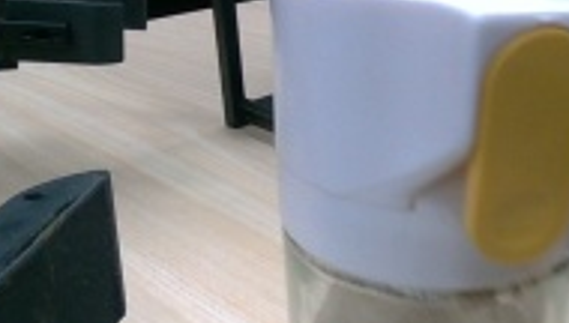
* **greater camera distance (the point at <223, 303>, the point at <178, 216>):** the point at <178, 216>
* **the point at <28, 37> distance to camera:** 274 mm
* **camera range gap the point at <88, 88> over the point at <160, 276>:** 223 mm
* **front-most of the point at <46, 52>, the point at <411, 243>:** the point at <411, 243>
* **spatial distance the point at <178, 216> to the point at <46, 52>:** 93 mm
